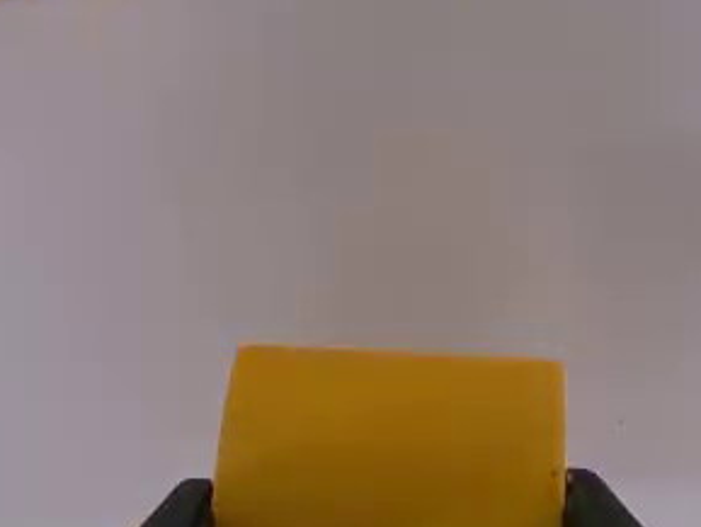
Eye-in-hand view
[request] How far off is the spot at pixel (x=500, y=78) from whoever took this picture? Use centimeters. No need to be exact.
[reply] 12
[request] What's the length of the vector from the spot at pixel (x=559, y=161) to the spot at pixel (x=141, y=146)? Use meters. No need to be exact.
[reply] 0.06
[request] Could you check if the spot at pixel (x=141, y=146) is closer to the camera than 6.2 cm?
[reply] no
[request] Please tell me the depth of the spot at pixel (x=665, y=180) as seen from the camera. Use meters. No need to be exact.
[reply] 0.13
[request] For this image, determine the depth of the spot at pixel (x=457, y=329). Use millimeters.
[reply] 145
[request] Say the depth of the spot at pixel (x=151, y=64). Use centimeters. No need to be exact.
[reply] 12
